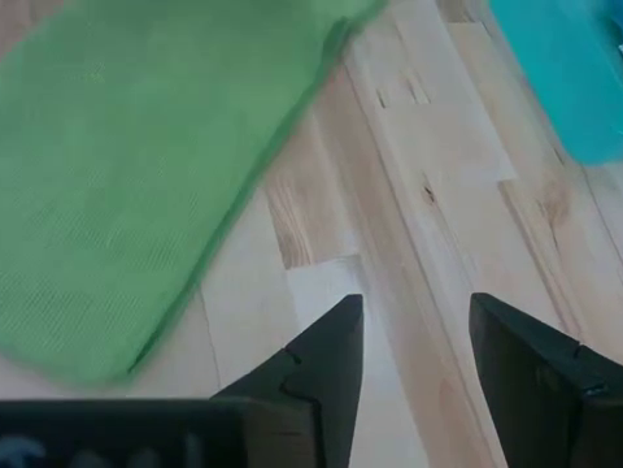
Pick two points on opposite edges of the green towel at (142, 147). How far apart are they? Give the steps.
Real span: about 15.5 cm
Edges: (7, 58), (239, 211)
Span in the image = sqrt((239 - 7)^2 + (211 - 58)^2) = 278 px
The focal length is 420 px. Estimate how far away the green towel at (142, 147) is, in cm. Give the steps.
Distance from the camera = focal length * real span / span in the image = 420 * 15.5 / 278 = 23.4 cm
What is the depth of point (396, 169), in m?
0.273
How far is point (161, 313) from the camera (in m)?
0.201
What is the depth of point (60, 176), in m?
0.215
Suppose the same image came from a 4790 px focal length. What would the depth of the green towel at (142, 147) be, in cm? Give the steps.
Distance from the camera = focal length * real span / span in the image = 4790 * 15.5 / 278 = 267.1 cm
